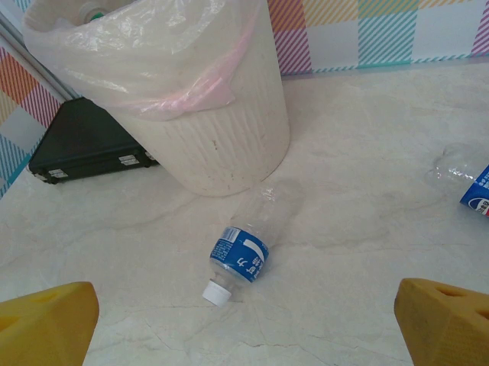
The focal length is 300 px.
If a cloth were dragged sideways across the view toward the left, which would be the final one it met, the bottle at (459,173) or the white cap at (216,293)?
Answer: the white cap
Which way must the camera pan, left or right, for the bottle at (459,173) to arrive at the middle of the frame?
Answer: right
